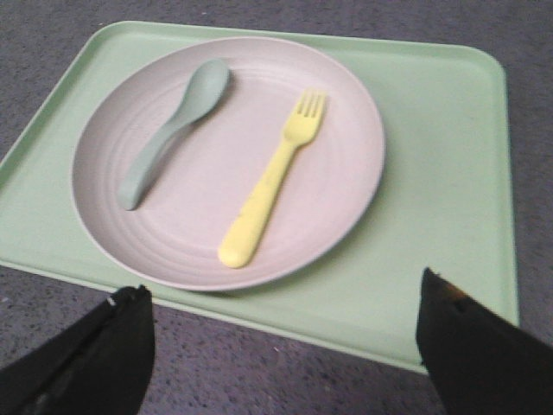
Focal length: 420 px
What's the remaining forward stroke to the light-green tray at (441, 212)?
Answer:
17.2 cm.
What's the remaining forward stroke to the cream-white plate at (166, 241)?
Answer:
17.3 cm.
What's the remaining forward stroke to the spoon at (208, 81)?
Answer:
27.5 cm.
Looking at the image, how far left or right of the fingertips is the light-green tray?
Answer:
Right: 11.0 cm.
